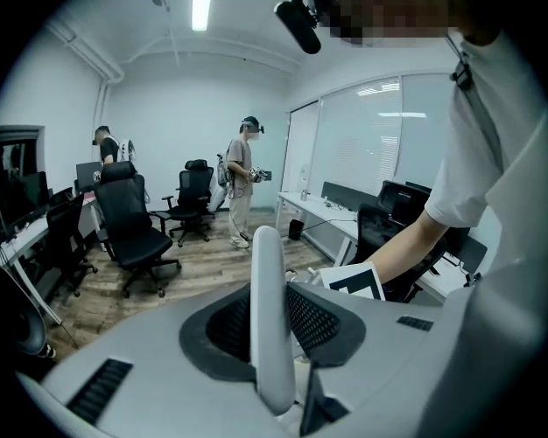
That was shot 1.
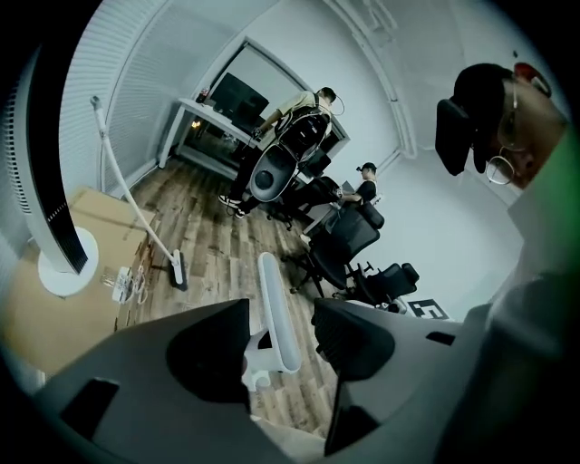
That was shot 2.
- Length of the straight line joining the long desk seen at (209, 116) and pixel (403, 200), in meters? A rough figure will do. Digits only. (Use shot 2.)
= 3.6
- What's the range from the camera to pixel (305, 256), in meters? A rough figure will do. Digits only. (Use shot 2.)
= 1.9
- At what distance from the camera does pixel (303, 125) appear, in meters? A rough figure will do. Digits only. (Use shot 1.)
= 2.2
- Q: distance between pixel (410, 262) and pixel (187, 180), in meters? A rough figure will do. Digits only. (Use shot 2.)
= 3.8
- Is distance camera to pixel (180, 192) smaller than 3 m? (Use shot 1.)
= yes
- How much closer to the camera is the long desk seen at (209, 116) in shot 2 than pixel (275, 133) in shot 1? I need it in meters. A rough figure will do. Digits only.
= 1.8
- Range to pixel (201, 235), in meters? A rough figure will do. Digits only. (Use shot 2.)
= 1.0
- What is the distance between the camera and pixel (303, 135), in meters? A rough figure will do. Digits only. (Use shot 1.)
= 2.3
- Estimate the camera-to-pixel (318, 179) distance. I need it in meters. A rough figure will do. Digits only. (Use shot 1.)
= 2.0
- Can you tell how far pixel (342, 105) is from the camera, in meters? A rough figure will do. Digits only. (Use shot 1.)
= 1.4
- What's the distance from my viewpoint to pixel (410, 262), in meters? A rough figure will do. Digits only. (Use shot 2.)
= 2.1
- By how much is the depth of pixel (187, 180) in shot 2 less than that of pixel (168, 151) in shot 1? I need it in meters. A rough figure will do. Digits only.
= 0.7
